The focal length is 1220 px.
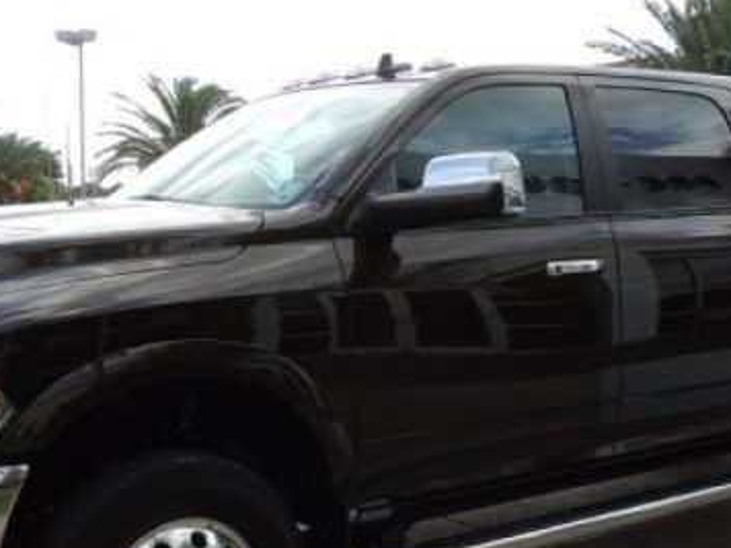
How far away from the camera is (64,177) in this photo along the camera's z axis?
169 feet

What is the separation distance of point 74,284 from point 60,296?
0.06 meters

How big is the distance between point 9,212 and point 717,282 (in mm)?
2549

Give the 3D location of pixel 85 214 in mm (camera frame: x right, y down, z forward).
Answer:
(-897, -189, 3942)

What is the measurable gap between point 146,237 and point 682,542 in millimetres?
3020

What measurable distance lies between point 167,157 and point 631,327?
200 cm

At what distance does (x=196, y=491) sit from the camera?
334cm

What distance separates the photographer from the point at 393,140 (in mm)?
3923

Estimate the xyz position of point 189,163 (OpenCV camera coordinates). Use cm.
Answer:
(-67, -42, 468)

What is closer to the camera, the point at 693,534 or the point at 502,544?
the point at 502,544

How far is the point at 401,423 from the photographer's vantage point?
378cm

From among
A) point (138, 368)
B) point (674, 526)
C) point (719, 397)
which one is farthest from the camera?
point (674, 526)

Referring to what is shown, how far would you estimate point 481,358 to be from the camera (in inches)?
155

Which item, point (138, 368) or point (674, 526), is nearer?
point (138, 368)

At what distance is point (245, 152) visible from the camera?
4.47 m

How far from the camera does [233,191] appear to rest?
4153 millimetres

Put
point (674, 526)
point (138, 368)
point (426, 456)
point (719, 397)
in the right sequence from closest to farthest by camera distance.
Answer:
point (138, 368)
point (426, 456)
point (719, 397)
point (674, 526)

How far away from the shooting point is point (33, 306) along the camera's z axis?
125 inches

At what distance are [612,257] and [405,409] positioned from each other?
101cm

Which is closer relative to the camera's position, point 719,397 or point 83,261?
point 83,261

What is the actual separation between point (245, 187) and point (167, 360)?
38.6 inches

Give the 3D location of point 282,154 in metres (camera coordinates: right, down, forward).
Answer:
(-0.28, -0.41, 4.23)

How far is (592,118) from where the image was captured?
14.6 ft
